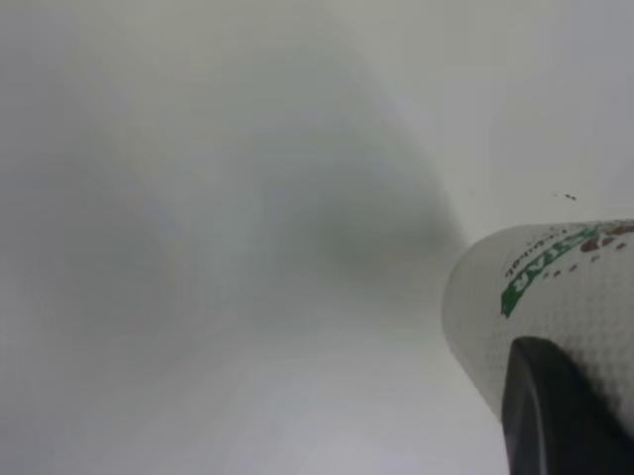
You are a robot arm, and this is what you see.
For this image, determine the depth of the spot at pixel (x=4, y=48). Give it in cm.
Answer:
24.2
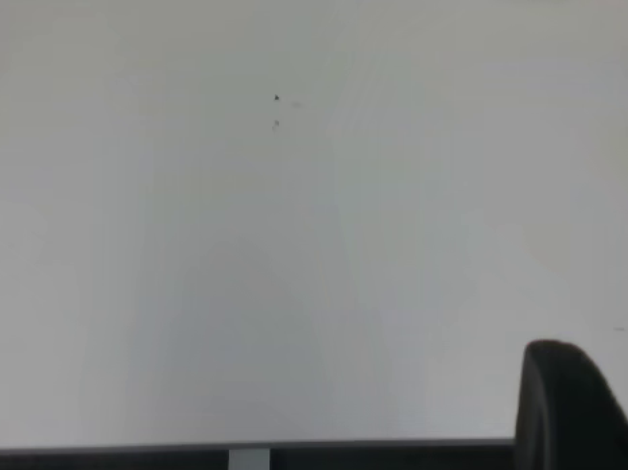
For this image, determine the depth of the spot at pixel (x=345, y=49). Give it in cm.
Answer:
58.1
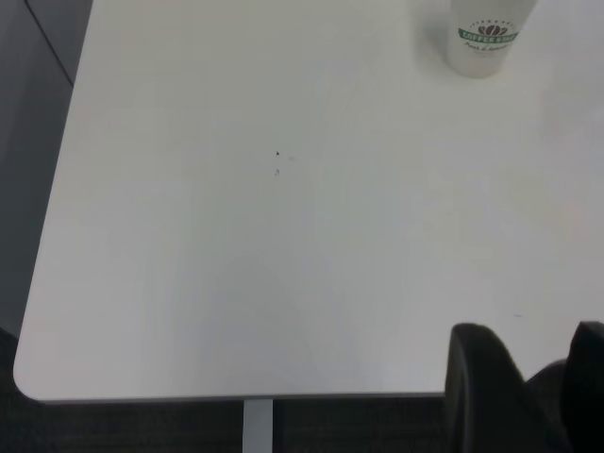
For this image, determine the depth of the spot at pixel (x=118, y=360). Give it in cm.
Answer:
47.4
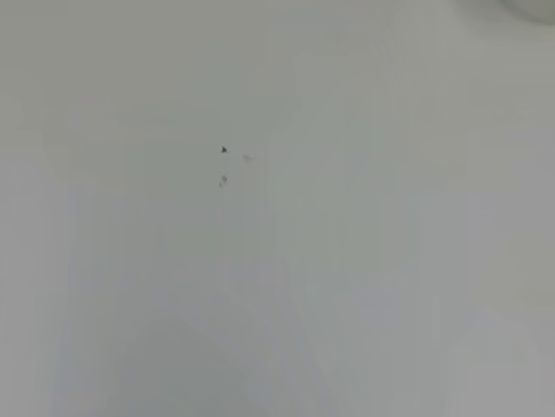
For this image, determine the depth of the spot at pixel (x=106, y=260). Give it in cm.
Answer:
53.3
